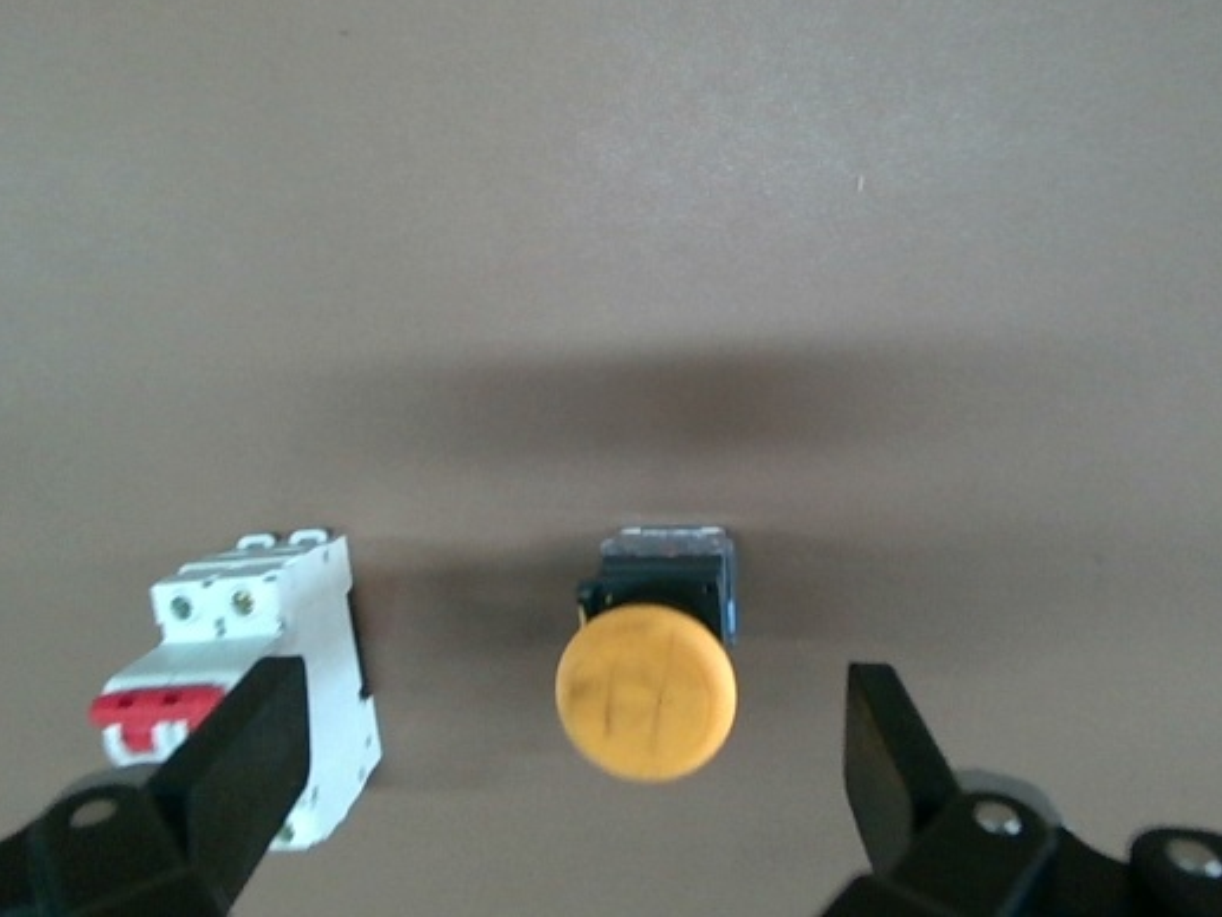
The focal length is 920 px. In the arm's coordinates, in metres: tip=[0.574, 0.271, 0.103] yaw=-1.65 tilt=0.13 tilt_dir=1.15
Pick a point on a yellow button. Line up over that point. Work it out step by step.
Yellow button: pixel (644, 674)
Spot straight below the gripper: (614, 618)
Gap right in the image: about 0.006 m
Gap up in the image: about -0.011 m
Image right, in the arm's axes = (cos(yaw), sin(yaw)) = (cos(-1.65), sin(-1.65)) = (-0.079, -0.997)
Image up, in the arm's axes = (-sin(yaw), cos(yaw)) = (0.997, -0.079)
Move = gap right * image right + gap up * image up = 0.006 * (-0.079, -0.997) + (-0.011) * (0.997, -0.079) = (-0.011, -0.005) m
Goal = tip + move = (0.574, 0.271) + (-0.011, -0.005) = (0.563, 0.266) m
Length of the move = sqrt((-0.011)^2 + (-0.005)^2) = 0.012 m
Lined up before moving (within 0.02 m)? 0.012 < 0.02, so yes
